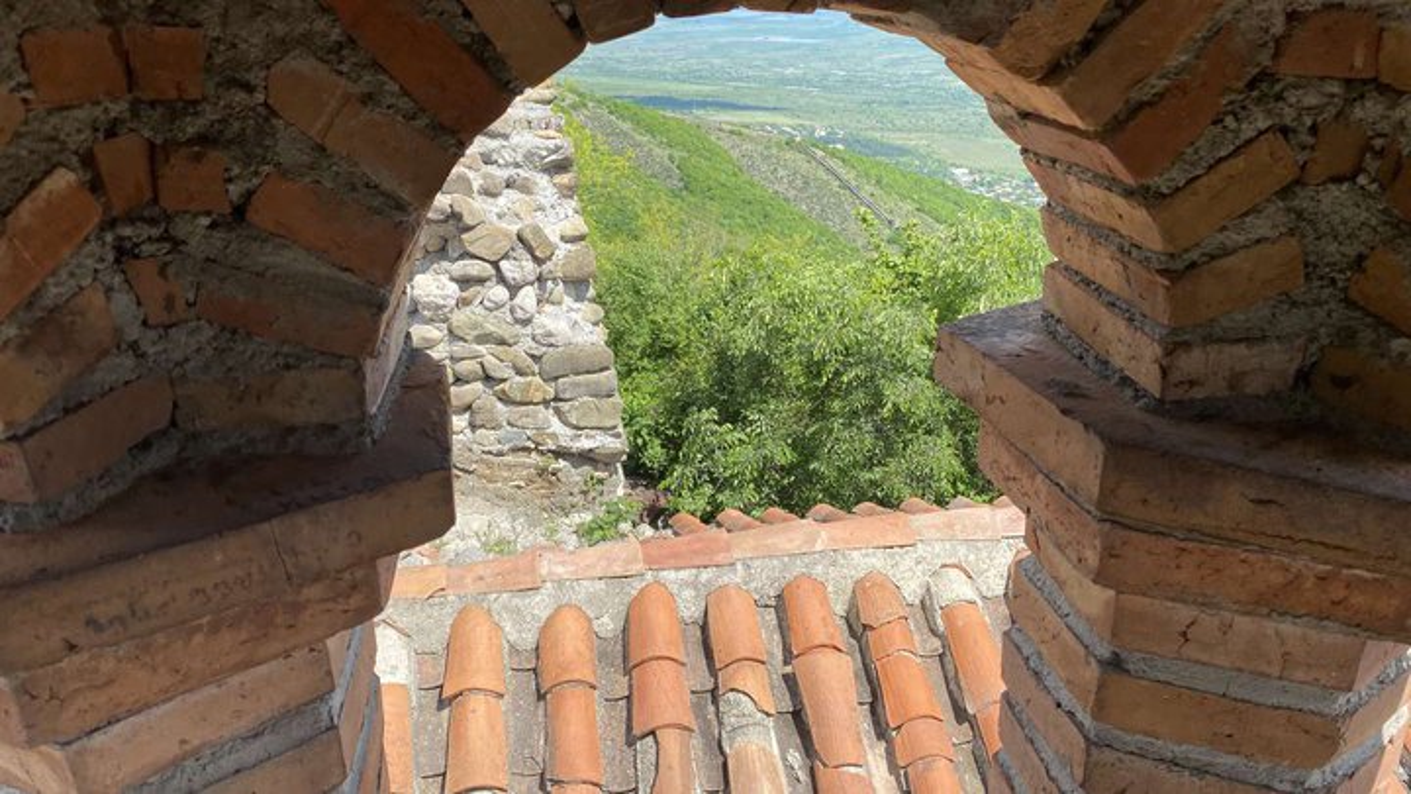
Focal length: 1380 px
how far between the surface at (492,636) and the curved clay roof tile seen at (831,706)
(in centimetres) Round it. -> 102
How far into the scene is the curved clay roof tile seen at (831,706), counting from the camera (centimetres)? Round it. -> 397
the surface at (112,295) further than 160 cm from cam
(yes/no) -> Yes
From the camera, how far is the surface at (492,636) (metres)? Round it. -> 4.10
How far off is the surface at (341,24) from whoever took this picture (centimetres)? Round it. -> 271
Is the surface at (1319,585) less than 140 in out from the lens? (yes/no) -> Yes
